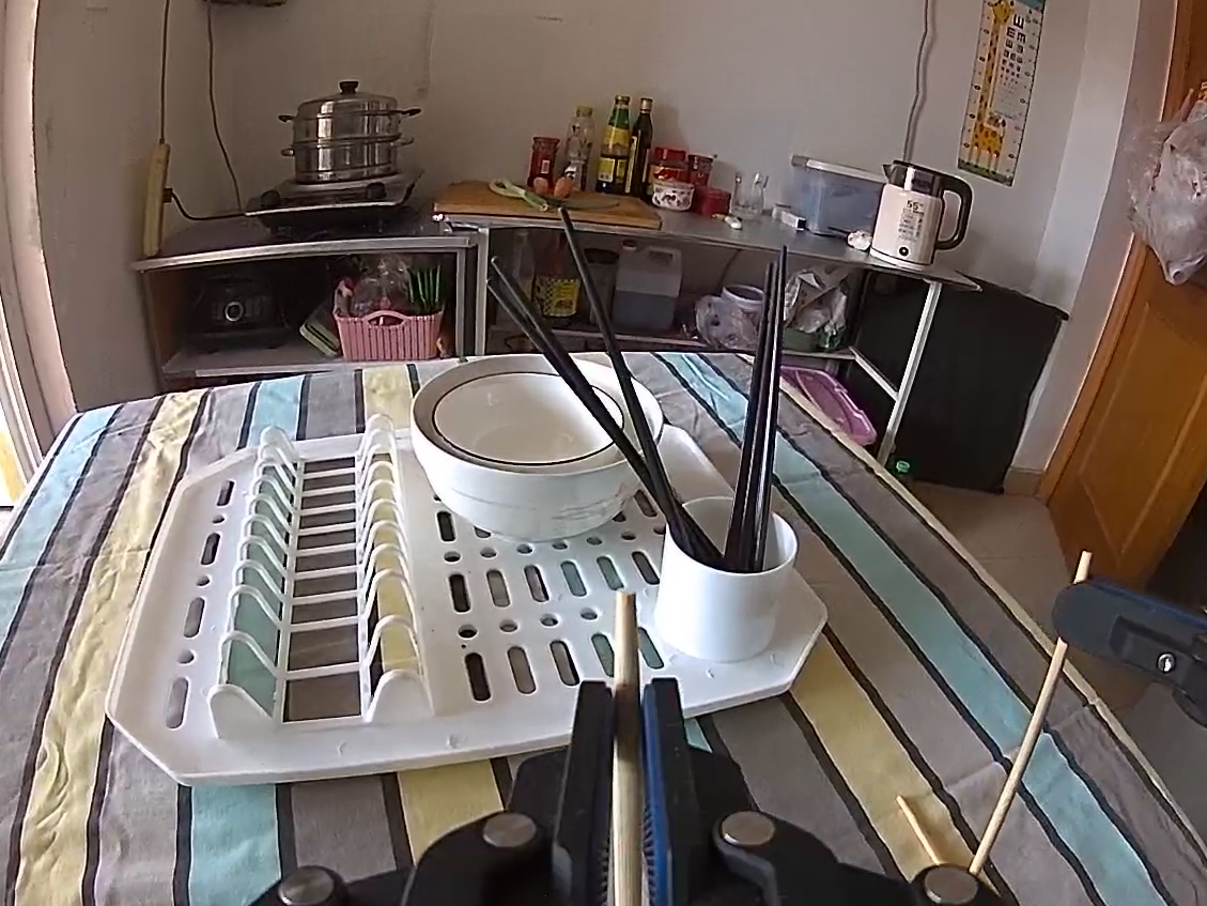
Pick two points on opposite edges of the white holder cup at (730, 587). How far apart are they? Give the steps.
Real span ≈ 6.7 cm
Edge pixels: (658, 587), (790, 587)
Span in pixels = 790 - 658 = 132 px
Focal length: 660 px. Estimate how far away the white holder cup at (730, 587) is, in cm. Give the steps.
Distance = focal length · real span / span in pixels = 660 · 6.7 / 132 = 33.5 cm
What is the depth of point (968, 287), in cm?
127.6
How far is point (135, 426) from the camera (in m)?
0.470
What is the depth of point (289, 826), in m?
0.237
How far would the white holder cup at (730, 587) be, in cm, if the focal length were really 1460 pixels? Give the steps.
Distance = focal length · real span / span in pixels = 1460 · 6.7 / 132 = 74.1 cm
